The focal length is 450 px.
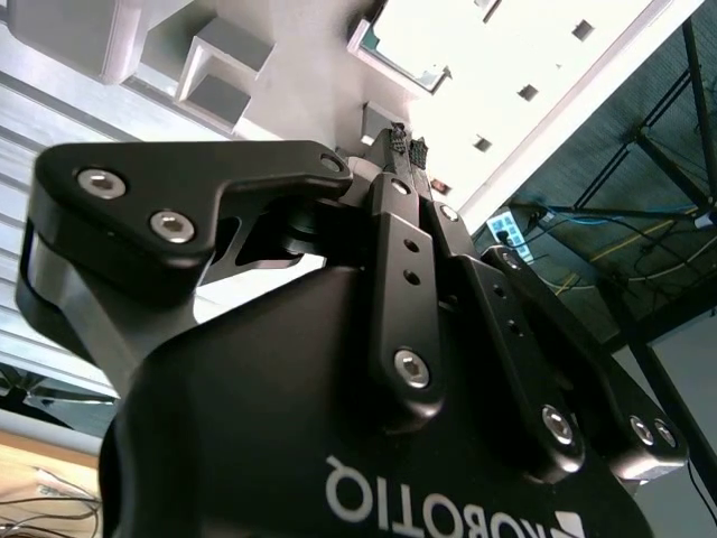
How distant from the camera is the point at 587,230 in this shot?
1281mm

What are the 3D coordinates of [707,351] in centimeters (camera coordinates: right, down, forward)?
(83.7, 20.0, 104.6)

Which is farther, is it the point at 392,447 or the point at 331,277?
the point at 331,277

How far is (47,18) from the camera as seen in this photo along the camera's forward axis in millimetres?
110

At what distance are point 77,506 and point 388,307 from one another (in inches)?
49.25

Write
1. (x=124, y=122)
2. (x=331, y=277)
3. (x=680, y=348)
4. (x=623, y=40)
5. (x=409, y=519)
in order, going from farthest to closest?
(x=680, y=348) → (x=124, y=122) → (x=623, y=40) → (x=331, y=277) → (x=409, y=519)

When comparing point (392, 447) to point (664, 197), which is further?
point (664, 197)

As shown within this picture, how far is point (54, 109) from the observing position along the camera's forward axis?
10.87 inches

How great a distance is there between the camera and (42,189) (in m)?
0.07

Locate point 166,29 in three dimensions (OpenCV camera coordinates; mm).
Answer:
(-103, -129, 239)

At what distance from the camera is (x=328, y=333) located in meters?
0.08

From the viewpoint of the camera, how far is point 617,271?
1387 millimetres

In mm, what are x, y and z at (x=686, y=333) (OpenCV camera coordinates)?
(822, 164, 1093)

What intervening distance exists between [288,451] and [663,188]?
144.4cm

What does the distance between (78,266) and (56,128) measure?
268 mm

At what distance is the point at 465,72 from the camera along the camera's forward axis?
0.830 ft

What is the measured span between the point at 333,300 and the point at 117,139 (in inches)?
10.57

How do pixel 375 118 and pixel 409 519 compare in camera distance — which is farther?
pixel 375 118

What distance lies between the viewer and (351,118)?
0.885ft

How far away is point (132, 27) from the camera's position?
0.11m

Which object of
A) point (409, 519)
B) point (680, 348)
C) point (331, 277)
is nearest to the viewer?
point (409, 519)

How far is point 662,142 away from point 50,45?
4.446 ft

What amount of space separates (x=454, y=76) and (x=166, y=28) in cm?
16.1
